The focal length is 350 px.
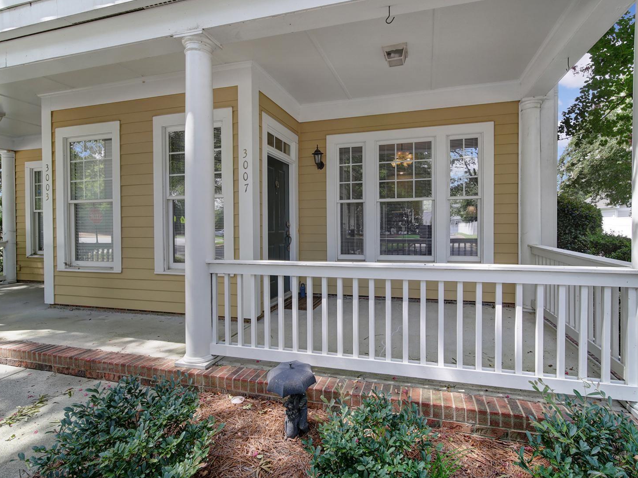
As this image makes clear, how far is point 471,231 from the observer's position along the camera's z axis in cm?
461

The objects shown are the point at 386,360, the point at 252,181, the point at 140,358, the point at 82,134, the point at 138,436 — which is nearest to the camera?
the point at 138,436

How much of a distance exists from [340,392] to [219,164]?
118 inches

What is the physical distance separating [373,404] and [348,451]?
1.11ft

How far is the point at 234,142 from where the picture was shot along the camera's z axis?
400cm

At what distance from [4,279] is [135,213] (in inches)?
190

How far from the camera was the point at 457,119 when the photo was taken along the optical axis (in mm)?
4521

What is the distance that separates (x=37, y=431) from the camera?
2340mm

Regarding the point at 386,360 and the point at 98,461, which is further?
the point at 386,360

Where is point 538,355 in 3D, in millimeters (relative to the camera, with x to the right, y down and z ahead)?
(1419, 743, 2142)

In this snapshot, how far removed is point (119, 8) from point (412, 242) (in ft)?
13.3

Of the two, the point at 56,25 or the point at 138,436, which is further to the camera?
the point at 56,25

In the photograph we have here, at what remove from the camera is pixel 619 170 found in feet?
36.1

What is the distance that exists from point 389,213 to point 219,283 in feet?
8.17

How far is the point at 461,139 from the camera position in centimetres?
456

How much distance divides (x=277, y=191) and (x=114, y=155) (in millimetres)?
2110

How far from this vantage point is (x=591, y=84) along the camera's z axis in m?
4.05

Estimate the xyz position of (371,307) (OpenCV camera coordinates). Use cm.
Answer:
(39, 50, 252)

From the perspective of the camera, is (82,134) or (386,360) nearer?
(386,360)

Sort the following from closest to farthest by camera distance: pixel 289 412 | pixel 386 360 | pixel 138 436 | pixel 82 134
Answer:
pixel 138 436 → pixel 289 412 → pixel 386 360 → pixel 82 134

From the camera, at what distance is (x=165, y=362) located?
9.60 ft

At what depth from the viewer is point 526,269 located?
7.16 feet

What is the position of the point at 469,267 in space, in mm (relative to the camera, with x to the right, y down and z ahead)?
(1051, 193, 2324)
